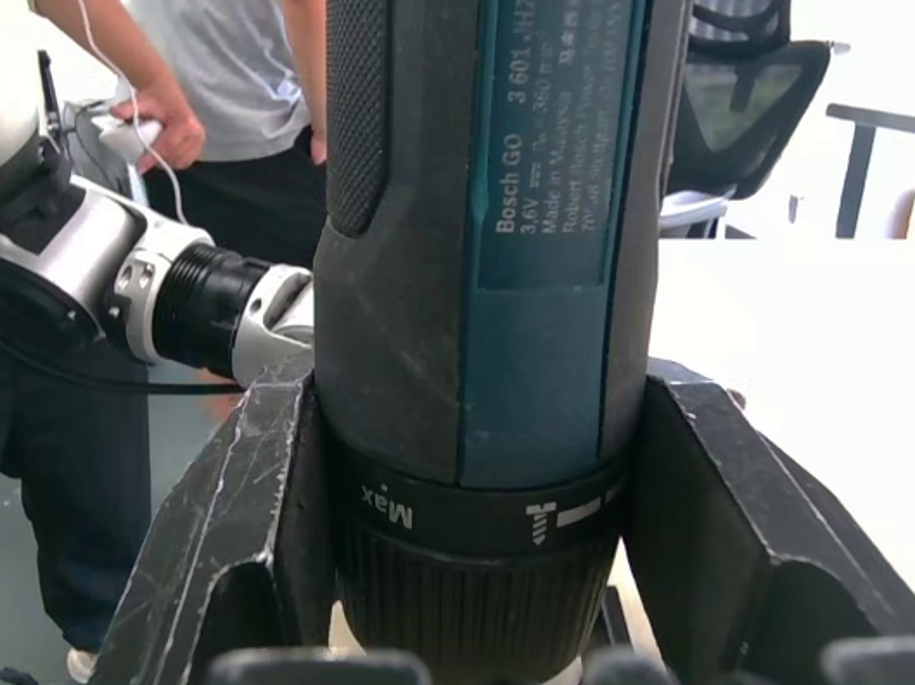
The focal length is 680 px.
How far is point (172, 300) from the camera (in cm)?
28.1
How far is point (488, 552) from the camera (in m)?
0.074
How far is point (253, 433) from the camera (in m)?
0.071
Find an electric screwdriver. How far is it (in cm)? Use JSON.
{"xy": [509, 14], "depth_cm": 5.7}
